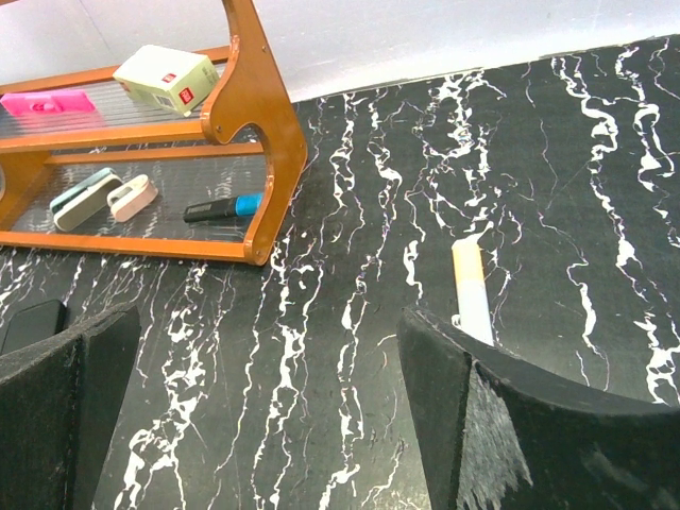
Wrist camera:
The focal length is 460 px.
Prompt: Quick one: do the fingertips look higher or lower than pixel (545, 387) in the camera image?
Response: higher

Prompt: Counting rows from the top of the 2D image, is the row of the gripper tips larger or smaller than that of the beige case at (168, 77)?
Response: larger

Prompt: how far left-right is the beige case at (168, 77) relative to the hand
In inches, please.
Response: left by 4 in

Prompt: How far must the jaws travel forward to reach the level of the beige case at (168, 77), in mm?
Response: around 329 mm

